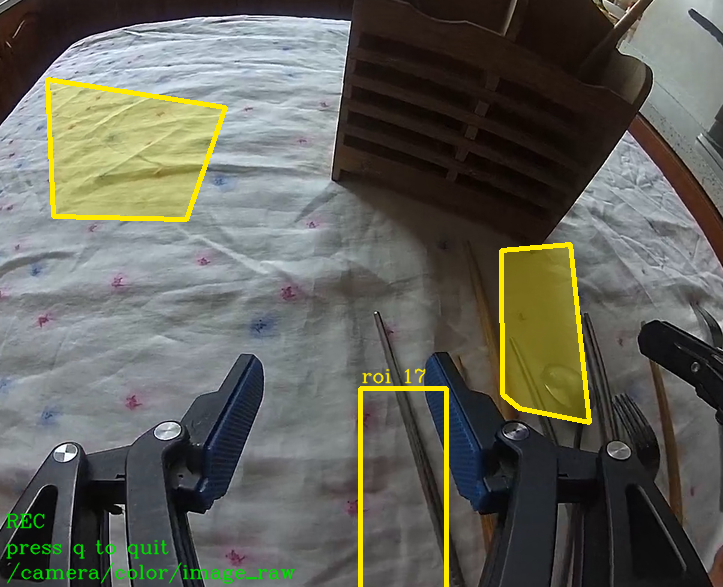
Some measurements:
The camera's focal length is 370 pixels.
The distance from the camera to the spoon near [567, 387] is 17.0 cm.
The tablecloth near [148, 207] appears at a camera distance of 18.1 cm.
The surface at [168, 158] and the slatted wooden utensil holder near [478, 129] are 18.6 cm apart.
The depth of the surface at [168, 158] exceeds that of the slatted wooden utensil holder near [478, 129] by 3.4 cm.
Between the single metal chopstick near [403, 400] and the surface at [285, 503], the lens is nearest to the surface at [285, 503].
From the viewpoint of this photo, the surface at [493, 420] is 8.5 cm away.
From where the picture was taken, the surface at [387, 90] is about 16.3 cm away.
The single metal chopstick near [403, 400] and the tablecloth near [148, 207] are 16.9 cm apart.
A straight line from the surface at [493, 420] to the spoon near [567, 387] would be 11.6 cm long.
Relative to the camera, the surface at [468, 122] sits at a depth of 16.5 cm.
